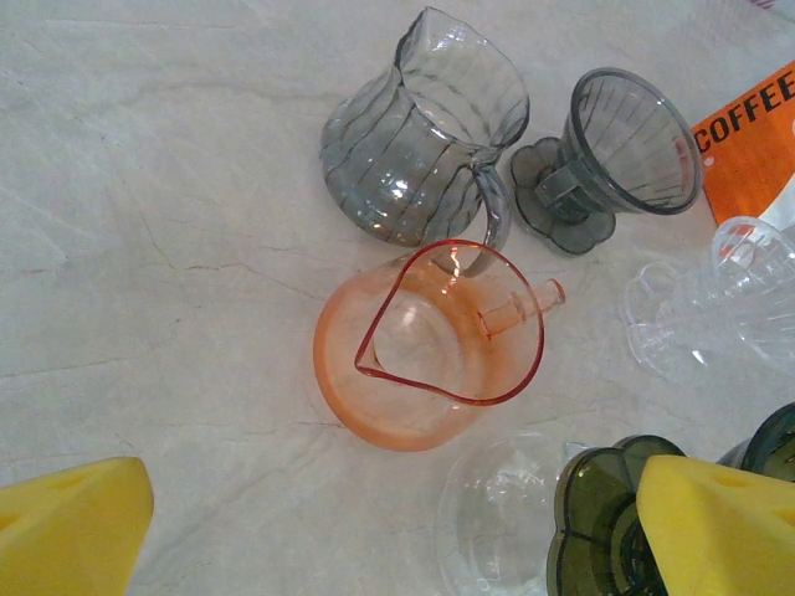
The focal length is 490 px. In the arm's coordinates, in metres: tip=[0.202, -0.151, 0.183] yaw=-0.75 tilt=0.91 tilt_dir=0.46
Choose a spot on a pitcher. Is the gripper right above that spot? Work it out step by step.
Pitcher: at (413, 148)
Going straight down, the gripper lands at: (253, 489)
Error right in the picture ≈ 0.052 m
Error up in the picture ≈ 0.159 m
Picture right, in the arm's axes = (cos(yaw), sin(yaw)) = (cos(-0.75), sin(-0.75)) = (0.732, -0.682)
Picture up, in the arm's axes = (-sin(yaw), cos(yaw)) = (0.682, 0.732)
Move = error right × picture right + error up × picture up = 0.052 × (0.732, -0.682) + 0.159 × (0.682, 0.732) = (0.147, 0.081) m
Target = tip + move = (0.202, -0.151) + (0.147, 0.081) = (0.349, -0.070) m
Distance to move = √(0.147² + 0.081²) = 0.168 m
Lined up (within 0.02 m)? 0.168 ≥ 0.02, so no
